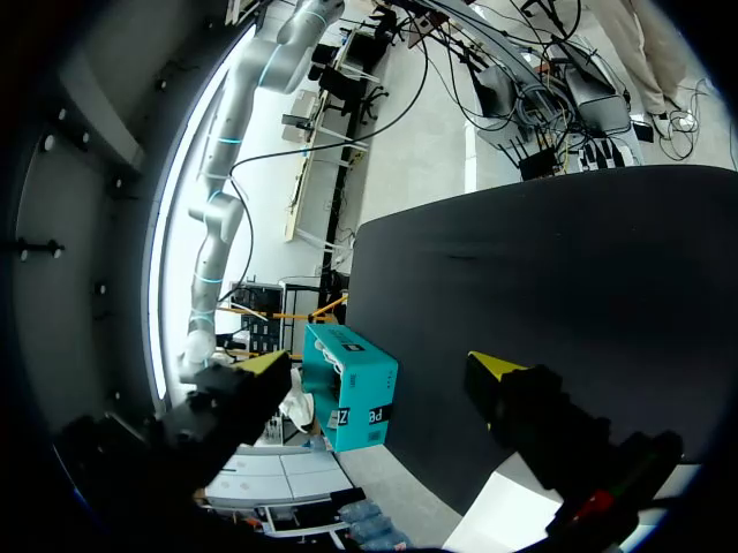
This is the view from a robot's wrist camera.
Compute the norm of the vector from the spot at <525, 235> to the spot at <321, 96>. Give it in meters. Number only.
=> 4.02
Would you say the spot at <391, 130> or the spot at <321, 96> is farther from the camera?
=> spot at <321, 96>
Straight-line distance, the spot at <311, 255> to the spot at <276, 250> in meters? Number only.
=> 0.52
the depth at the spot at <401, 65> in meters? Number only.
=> 2.36
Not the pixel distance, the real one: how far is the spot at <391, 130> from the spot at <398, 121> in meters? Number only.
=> 0.15
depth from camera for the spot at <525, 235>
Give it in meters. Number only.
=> 0.34
